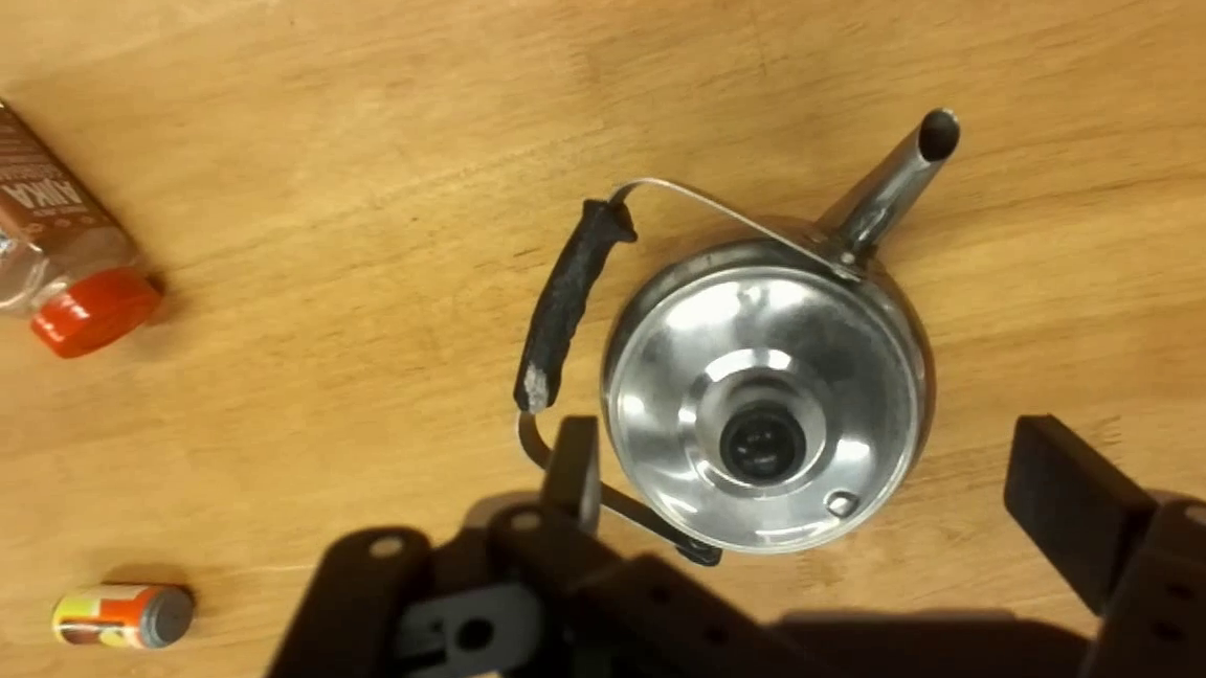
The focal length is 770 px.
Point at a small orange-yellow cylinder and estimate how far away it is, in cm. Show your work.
Position in the image: (124, 615)
Edges: (123, 583), (123, 649)
Size in the image = 649 - 583 = 66 px
True size ≈ 3.1 cm
Depth = focal length × true size / size in the image = 770 × 3.1 / 66 = 36.2 cm
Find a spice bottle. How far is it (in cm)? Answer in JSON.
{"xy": [72, 242], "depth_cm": 30.5}
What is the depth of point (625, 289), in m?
0.31
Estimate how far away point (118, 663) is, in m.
0.41
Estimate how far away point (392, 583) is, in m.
0.10
